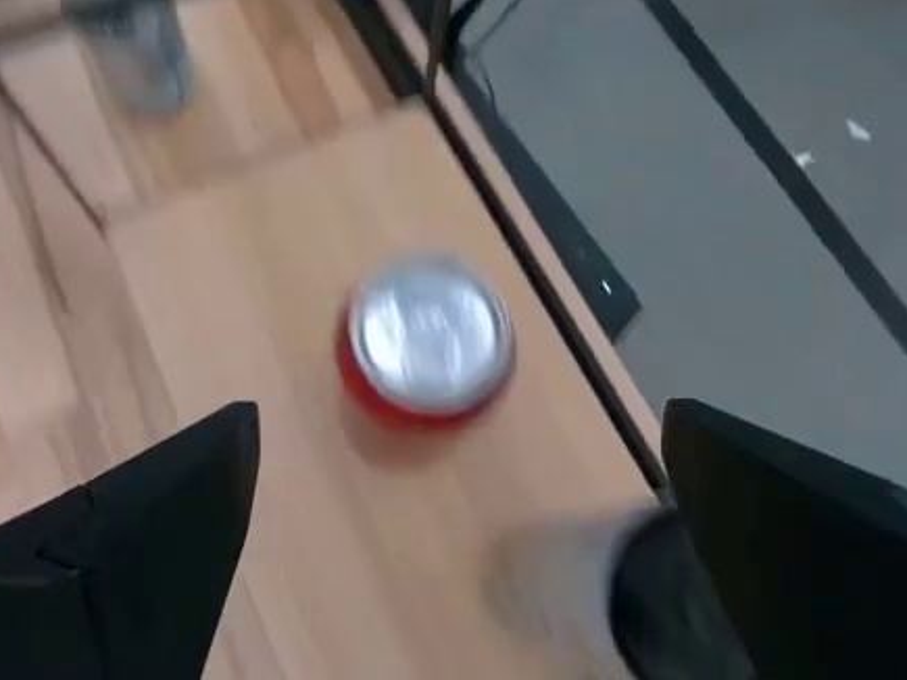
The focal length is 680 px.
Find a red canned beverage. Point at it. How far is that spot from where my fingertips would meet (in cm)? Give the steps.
Where the fingertips would meet: at (469, 422), depth ≈ 10.9 cm
Red canned beverage: at (426, 347), depth ≈ 22.9 cm
Forward = object depth - fingertip depth = 22.9 - 10.9 = 12.0 cm
Right of the fingertips ≈ -0.3 cm
Down from the fingertips ≈ -0.5 cm
Distance = √(forward² + right² + down²) = √(12.0² + (-0.3)² + (-0.5)²) = 12.0 cm
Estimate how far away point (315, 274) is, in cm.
36.5
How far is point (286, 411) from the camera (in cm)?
33.8
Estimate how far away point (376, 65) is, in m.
0.47
